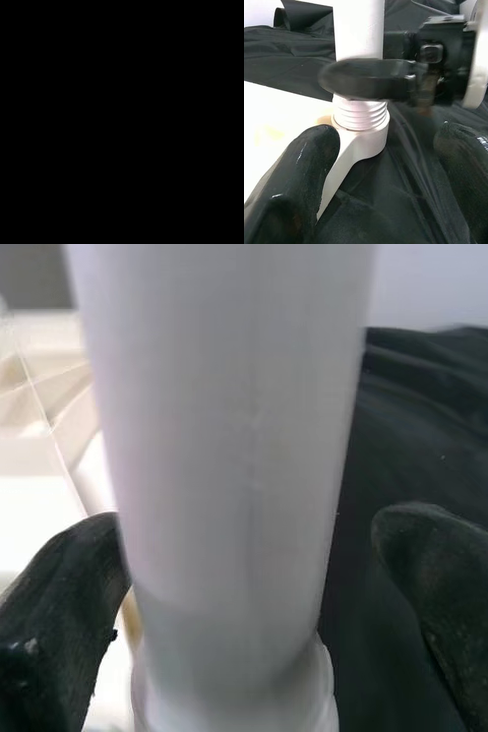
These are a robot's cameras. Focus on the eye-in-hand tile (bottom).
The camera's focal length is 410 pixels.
Judging from the image, how far is the leg at (226, 448) from the point at (250, 597) (millimetres)?
Answer: Around 25 mm.
What's the depth of the leg at (226, 448) in this frame (millimetres)?
Answer: Around 54 mm.
From this vantage point, how far off is the point at (250, 597) (millimetres)?
Answer: Around 64 mm.
In three-dimensional space, how far apart are the point at (306, 587) and the point at (68, 641) (millimetres)?
Answer: Around 40 mm.
Find the distance between the point at (182, 466) and the camera. I need it in millimetres.
Answer: Around 55 mm.
Is the camera more than 200 mm away from the point at (306, 587)?
Answer: Nope.
